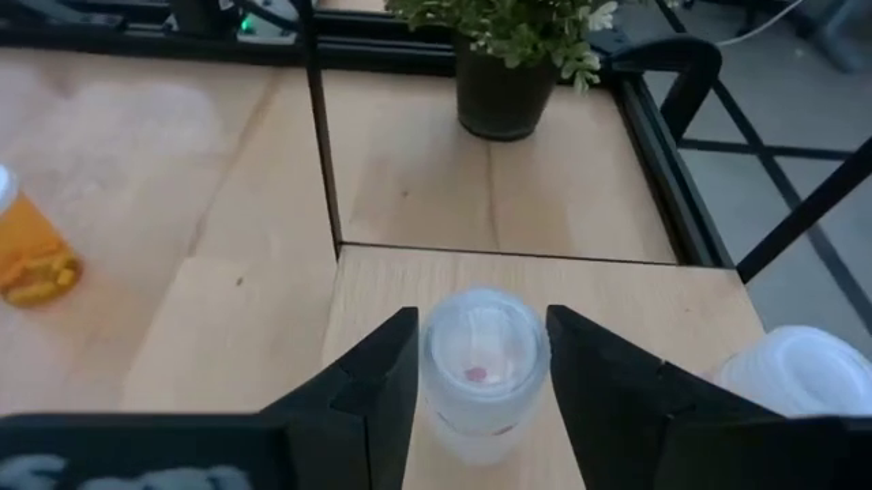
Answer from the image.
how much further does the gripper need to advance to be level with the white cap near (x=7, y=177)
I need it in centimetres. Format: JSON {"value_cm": 10.2}
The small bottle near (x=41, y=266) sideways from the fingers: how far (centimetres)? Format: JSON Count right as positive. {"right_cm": -21.9}
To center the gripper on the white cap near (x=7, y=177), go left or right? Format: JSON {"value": "left"}
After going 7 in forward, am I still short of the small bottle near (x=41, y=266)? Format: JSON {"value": false}
